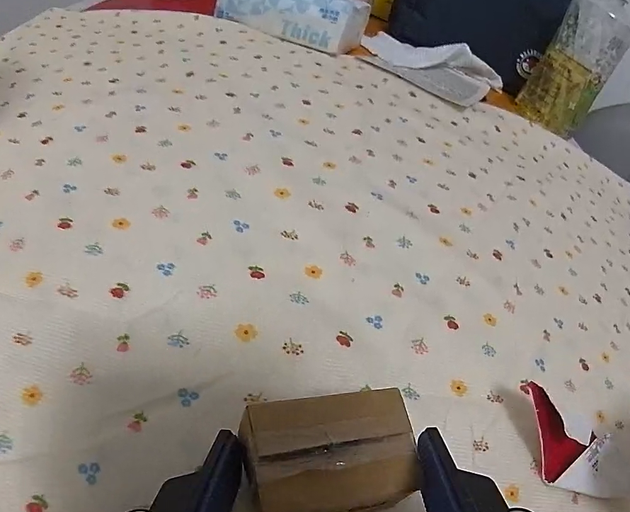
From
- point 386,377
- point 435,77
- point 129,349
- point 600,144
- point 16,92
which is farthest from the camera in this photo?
point 600,144

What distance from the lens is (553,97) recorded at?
44.8 centimetres

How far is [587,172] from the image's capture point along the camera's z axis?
414 millimetres

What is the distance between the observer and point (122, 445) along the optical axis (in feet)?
0.382

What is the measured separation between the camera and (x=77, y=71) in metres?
0.275

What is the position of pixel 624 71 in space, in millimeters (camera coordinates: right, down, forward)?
(683, -455, 740)

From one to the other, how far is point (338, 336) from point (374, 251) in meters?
0.057

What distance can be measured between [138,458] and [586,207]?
0.400 metres

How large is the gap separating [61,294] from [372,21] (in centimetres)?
57.2

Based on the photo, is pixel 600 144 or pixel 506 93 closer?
pixel 506 93

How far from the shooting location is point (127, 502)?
104 millimetres

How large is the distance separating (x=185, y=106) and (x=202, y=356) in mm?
181

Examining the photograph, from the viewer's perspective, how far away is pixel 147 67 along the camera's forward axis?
11.62 inches

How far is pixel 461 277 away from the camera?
0.706 ft

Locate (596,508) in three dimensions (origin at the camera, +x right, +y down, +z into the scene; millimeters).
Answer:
(127, 107, 140)

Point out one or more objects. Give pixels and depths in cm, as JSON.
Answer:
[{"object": "torn red-and-white wrapper", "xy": [568, 450], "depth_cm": 14.6}, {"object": "flowered tablecloth", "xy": [256, 195], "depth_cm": 21.5}, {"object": "small brown cardboard box", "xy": [327, 422], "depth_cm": 11.1}]

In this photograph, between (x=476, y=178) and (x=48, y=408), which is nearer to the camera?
(x=48, y=408)

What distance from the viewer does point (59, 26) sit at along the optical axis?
1.119 feet
